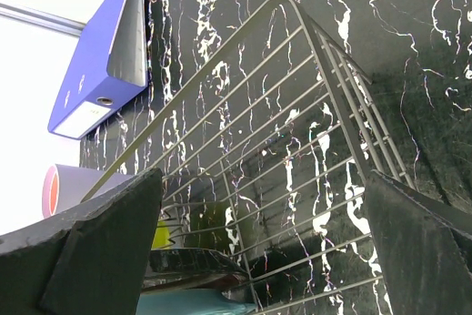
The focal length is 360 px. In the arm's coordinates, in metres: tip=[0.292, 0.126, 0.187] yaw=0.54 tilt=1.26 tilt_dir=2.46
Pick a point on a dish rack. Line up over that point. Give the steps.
Dish rack: pixel (269, 158)
Where the gripper would land: (428, 193)
Offset right in the picture ≈ -0.162 m
Offset up in the picture ≈ 0.045 m
Picture right, in the arm's axes = (cos(yaw), sin(yaw)) = (cos(0.54), sin(0.54)) = (0.858, 0.514)
Picture up, in the arm's axes = (-sin(yaw), cos(yaw)) = (-0.514, 0.858)
Move = offset right × picture right + offset up × picture up = -0.162 × (0.858, 0.514) + 0.045 × (-0.514, 0.858) = (-0.162, -0.045) m
Target = tip + move = (0.292, 0.126) + (-0.162, -0.045) = (0.130, 0.081) m
Distance to move = √((-0.162)² + (-0.045)²) = 0.168 m
Lined up before the move (within 0.02 m)? 0.168 ≥ 0.02, so no
